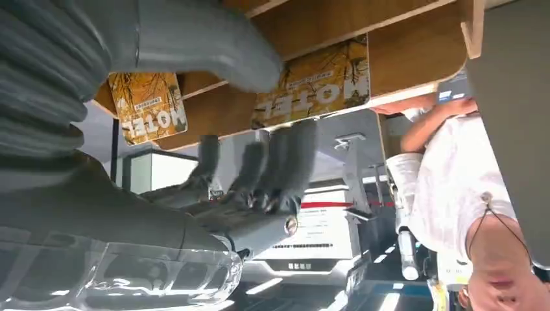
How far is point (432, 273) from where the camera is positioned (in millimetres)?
1636

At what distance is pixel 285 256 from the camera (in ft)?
22.656

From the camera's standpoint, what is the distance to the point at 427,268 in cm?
166.8

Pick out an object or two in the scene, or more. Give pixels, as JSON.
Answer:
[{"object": "hotel card", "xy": [312, 81]}]

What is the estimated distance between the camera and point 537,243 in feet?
0.575
